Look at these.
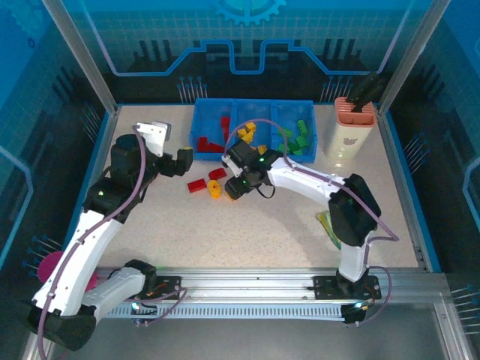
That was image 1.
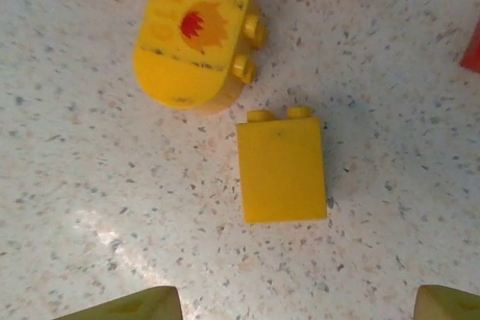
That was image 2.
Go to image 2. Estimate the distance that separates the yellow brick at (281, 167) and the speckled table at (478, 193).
9.0 centimeters
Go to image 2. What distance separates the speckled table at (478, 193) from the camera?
17.8 centimeters
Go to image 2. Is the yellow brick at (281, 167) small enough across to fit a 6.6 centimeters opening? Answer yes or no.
yes
